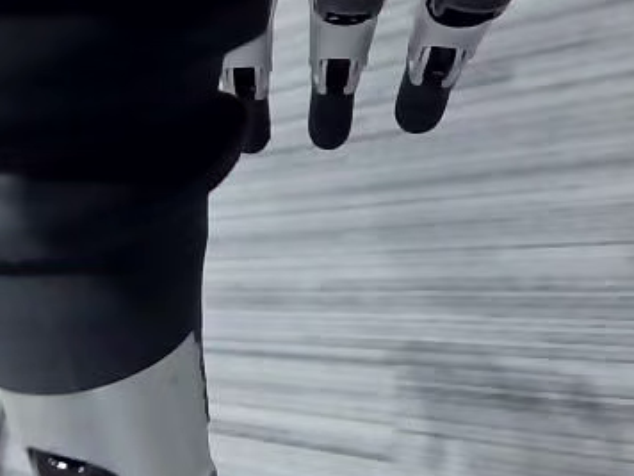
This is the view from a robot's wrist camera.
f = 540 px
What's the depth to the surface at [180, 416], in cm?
6.8

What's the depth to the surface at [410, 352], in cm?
60.3

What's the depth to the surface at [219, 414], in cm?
67.5

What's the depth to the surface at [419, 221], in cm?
64.9

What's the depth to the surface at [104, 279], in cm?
5.4

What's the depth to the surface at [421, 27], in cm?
15.2

